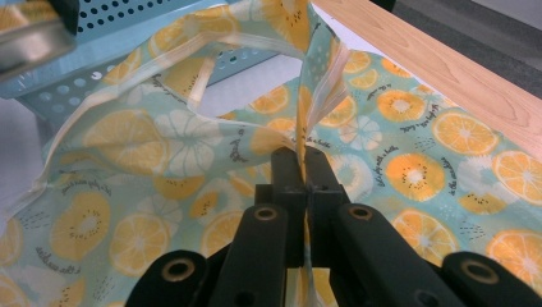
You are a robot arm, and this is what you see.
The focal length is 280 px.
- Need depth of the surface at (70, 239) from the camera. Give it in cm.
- 22.6 centimetres
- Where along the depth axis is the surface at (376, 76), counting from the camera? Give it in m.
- 0.308 metres
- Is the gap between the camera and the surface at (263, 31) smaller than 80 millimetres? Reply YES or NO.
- NO
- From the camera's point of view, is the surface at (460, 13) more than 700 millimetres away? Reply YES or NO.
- YES
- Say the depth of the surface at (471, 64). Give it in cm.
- 34.6 centimetres
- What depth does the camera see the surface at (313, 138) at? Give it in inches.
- 10.8 inches
